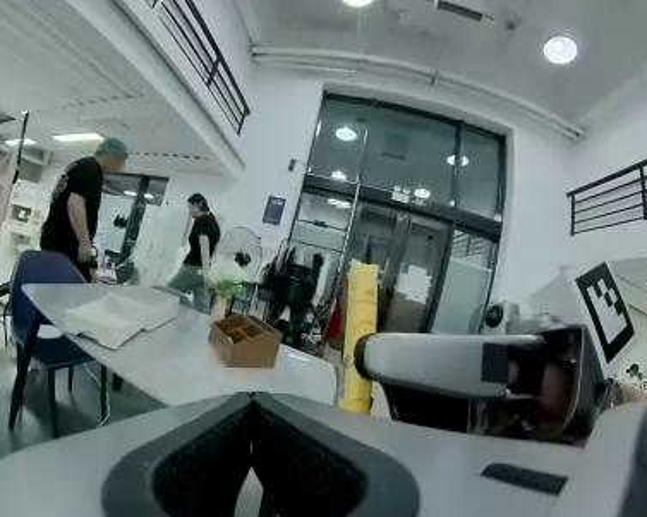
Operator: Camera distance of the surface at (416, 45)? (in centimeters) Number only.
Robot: 370
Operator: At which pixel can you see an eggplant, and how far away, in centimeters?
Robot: not in view
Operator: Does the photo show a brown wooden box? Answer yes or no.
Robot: yes
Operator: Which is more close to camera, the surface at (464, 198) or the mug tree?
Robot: not in the image
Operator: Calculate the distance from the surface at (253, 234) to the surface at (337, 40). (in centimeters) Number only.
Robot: 368
